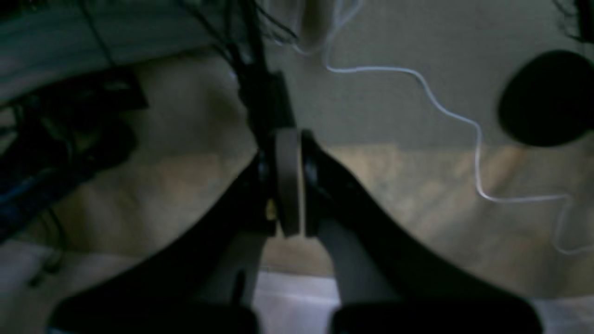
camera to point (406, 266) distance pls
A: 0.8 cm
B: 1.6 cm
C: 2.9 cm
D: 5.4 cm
D
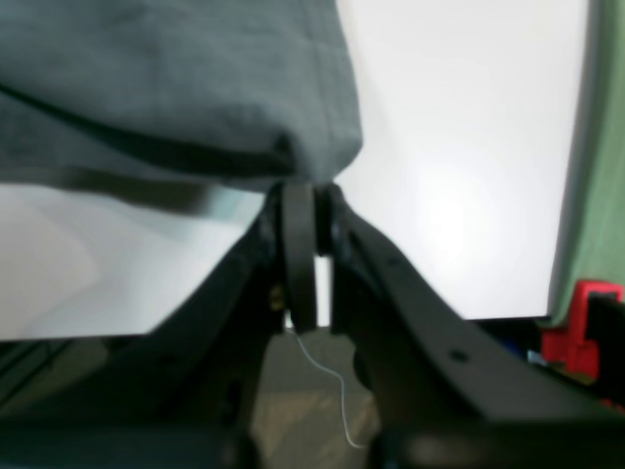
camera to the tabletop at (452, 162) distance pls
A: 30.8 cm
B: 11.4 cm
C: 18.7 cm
C
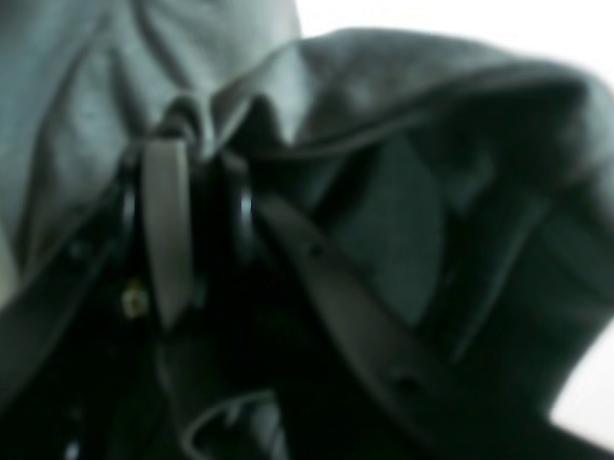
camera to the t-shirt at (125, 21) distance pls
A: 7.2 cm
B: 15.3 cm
B
